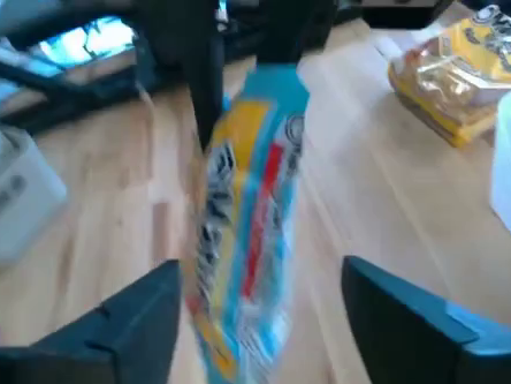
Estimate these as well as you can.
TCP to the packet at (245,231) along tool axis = 3.5 centimeters
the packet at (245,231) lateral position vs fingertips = left 0.4 centimeters
